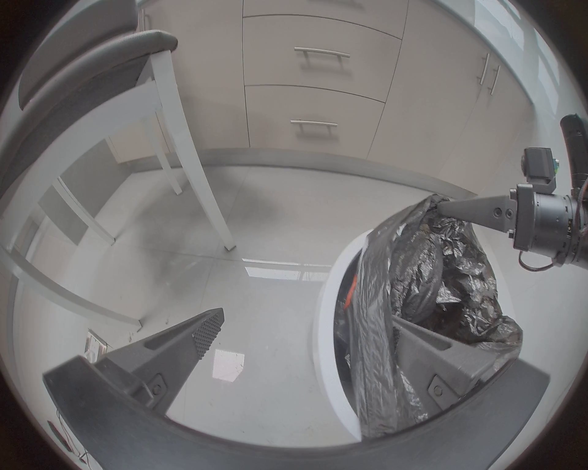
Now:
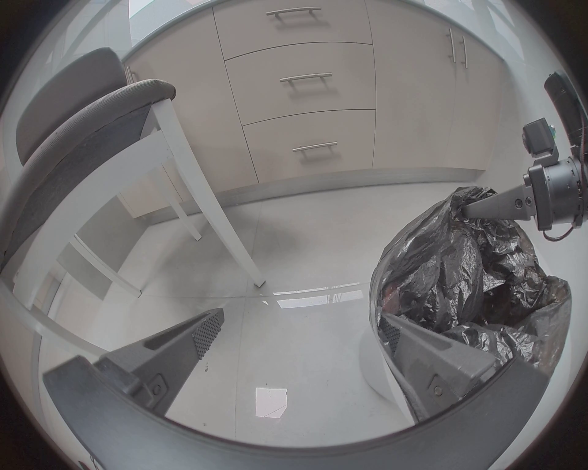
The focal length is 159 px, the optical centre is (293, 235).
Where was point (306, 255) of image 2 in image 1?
[280, 228]
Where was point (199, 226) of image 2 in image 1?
[182, 180]
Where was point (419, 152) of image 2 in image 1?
[417, 156]
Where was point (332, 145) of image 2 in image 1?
[332, 126]
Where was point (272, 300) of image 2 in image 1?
[240, 265]
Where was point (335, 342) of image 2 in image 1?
[290, 316]
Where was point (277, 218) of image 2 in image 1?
[261, 186]
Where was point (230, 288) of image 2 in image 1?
[202, 247]
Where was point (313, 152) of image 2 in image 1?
[312, 129]
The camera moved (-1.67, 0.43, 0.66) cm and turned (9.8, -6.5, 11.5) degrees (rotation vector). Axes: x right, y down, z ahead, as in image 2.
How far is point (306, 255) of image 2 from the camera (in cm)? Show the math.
Match in image 1: (280, 228)
Lens distortion: small
Corrected for the turn = (280, 228) rotated by (-9.8, 6.5, -11.5) degrees = (300, 256)
Shift in x = 300 - 306 = -6 px, too small to triangulate
Estimated depth ~ 45.9 cm
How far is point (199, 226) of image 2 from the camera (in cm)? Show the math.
Match in image 1: (182, 180)
Lens distortion: too large to triangulate
Estimated depth ~ 65.7 cm
